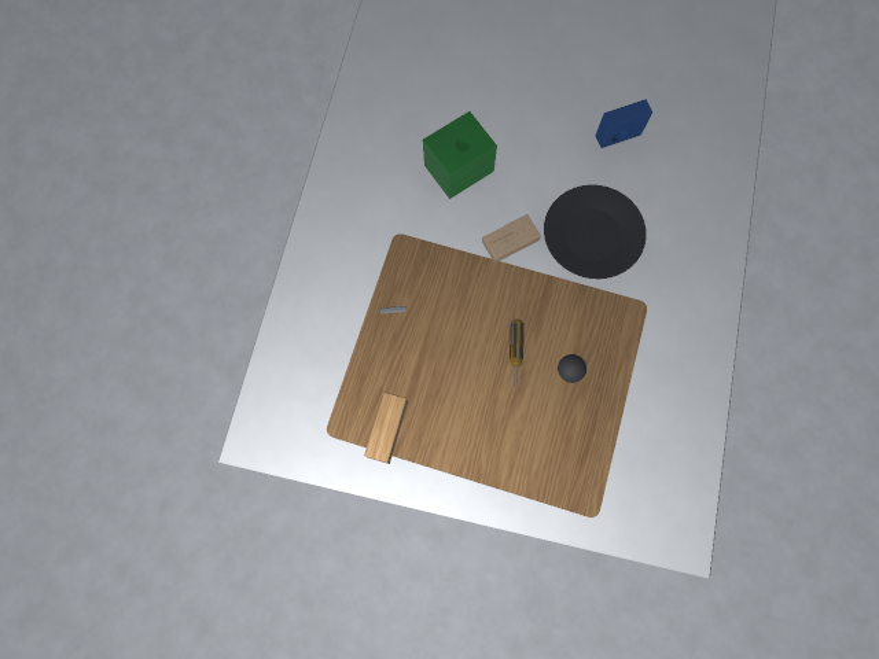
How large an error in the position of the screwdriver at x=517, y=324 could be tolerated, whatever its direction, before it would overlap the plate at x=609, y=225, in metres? 0.101 m
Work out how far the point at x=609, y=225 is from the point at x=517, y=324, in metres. 0.216 m
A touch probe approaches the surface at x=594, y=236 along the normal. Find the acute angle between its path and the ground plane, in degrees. 90°
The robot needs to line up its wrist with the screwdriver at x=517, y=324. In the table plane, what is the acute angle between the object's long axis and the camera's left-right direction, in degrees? 86°
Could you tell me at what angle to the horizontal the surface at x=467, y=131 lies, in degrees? 1°
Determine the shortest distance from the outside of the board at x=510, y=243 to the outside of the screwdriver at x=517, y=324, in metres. 0.094 m
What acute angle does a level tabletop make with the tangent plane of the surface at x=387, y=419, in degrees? 0°
